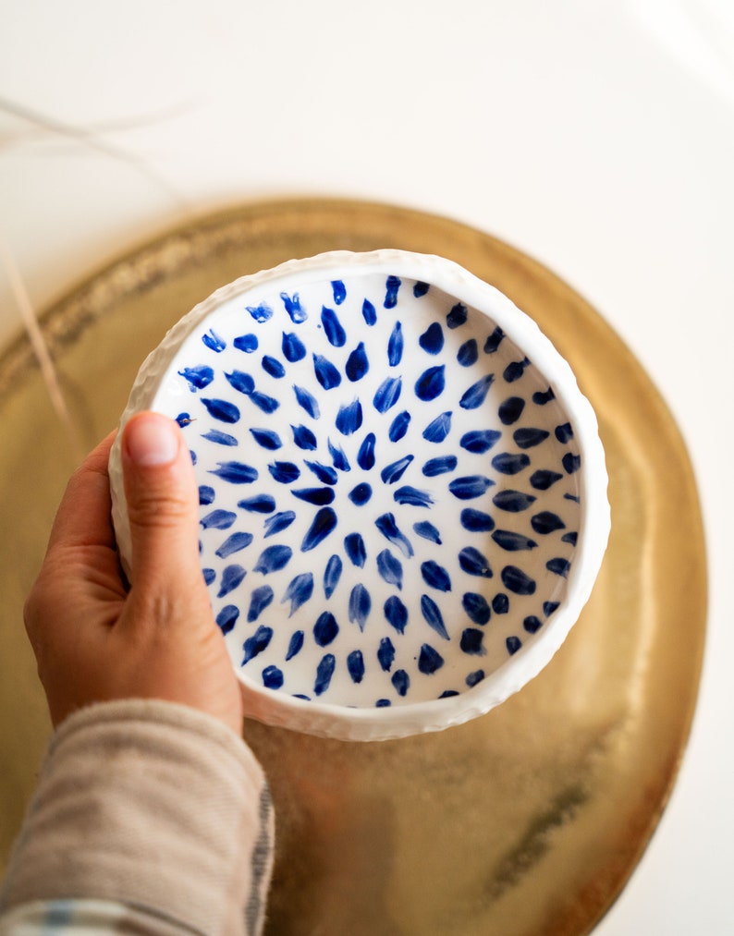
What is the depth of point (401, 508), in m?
0.31
